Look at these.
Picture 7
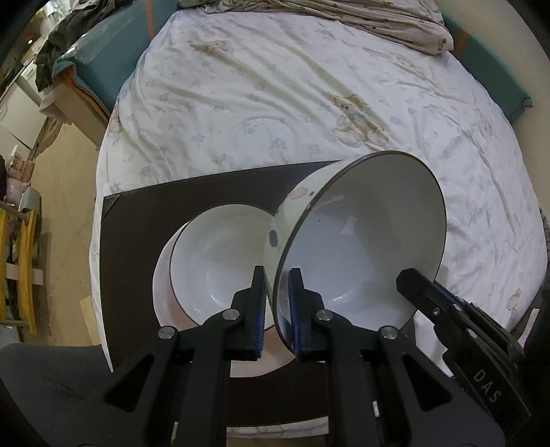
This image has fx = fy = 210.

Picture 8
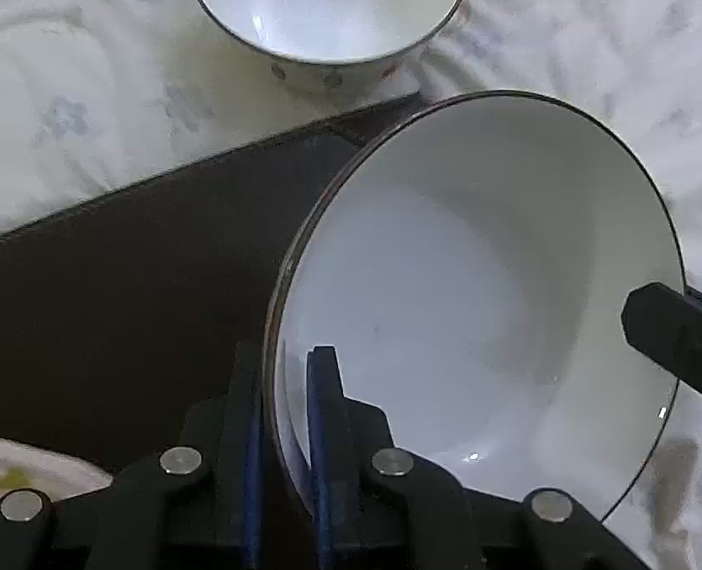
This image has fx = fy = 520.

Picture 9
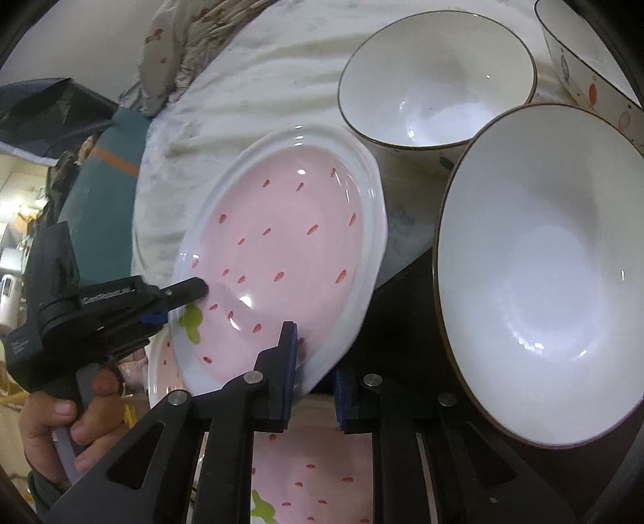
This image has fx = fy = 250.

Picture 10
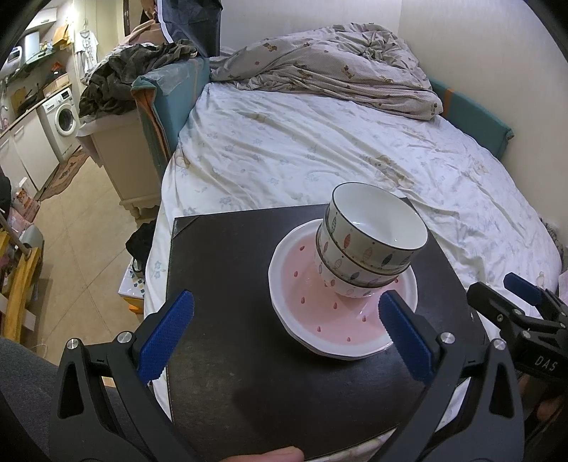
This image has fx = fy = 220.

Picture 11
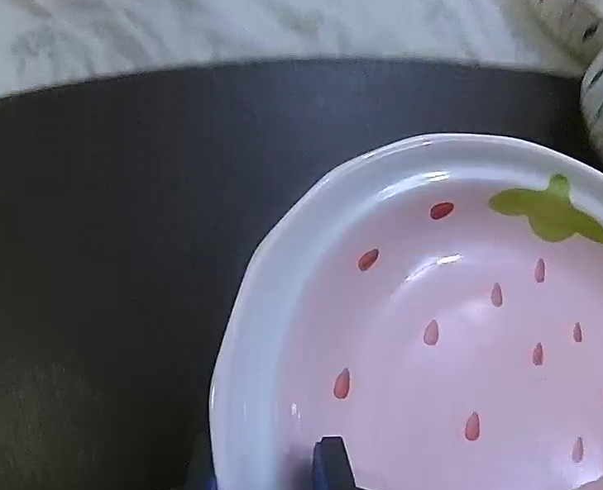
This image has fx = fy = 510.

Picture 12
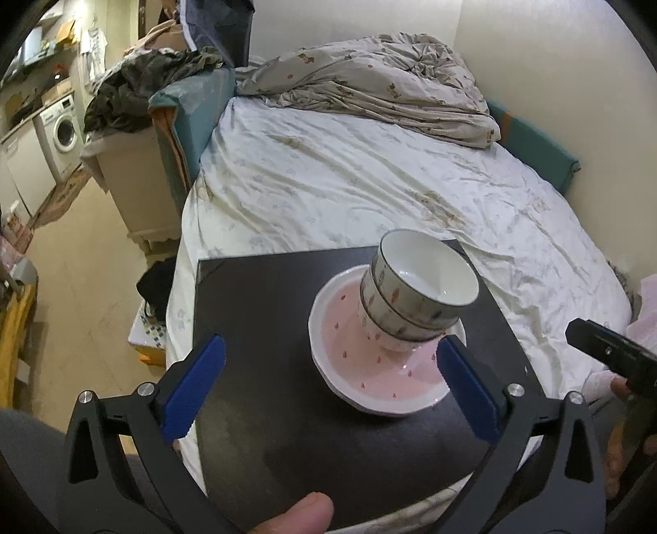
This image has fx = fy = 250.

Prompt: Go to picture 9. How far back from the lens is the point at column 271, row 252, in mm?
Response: 159

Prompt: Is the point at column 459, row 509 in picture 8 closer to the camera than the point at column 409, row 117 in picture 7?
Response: yes

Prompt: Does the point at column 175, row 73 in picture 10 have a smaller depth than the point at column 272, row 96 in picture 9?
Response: no

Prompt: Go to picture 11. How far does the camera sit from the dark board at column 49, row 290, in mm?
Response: 174

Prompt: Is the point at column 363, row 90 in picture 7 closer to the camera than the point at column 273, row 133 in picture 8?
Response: no

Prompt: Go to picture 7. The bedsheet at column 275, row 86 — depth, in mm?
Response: 363

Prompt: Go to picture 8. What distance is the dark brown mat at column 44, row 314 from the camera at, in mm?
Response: 190

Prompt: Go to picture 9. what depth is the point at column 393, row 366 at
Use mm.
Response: 126

